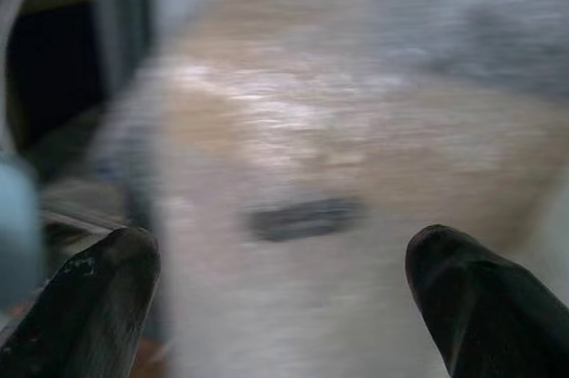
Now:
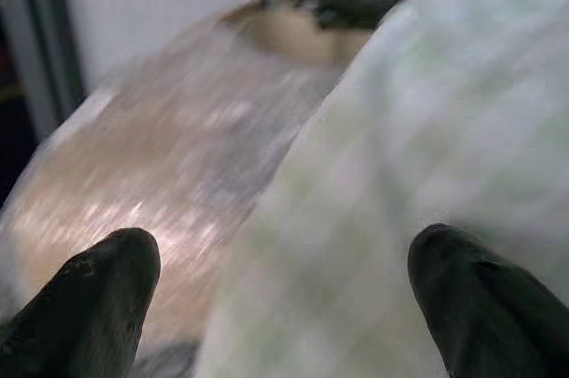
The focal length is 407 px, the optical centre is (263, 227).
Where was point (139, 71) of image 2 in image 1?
out of view
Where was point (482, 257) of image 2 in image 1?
on the gripper
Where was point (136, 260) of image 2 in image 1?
on the gripper
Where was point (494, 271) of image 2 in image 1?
on the gripper
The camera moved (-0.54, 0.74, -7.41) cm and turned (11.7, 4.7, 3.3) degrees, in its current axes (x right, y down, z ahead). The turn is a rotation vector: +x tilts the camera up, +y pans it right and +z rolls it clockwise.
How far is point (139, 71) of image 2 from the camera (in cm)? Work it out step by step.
Same point in image 1: out of view, so can't triangulate
Depth by eye ≈ 21.0 cm
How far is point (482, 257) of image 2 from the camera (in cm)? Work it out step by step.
Same point in image 1: it moves with the camera, so can't triangulate
Depth by eye ≈ 8.0 cm
